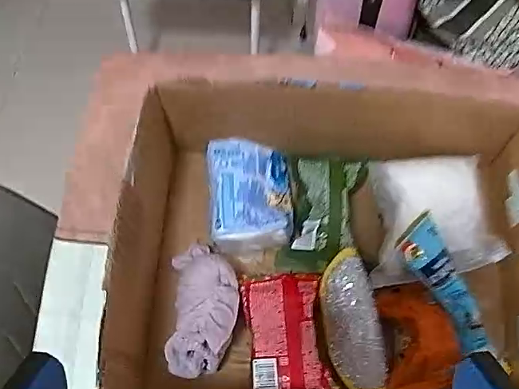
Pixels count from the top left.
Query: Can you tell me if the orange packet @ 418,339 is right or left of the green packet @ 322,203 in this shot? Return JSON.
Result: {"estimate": "right"}
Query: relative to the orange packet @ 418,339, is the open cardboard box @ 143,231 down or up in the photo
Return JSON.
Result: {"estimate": "up"}
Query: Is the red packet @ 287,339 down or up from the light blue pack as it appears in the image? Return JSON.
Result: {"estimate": "down"}
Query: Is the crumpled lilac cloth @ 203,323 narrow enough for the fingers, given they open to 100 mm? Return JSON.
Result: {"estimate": true}
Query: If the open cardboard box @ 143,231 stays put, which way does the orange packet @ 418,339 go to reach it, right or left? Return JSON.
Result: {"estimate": "left"}
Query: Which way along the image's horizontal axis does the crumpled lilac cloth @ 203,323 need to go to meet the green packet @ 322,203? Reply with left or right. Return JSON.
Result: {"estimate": "right"}
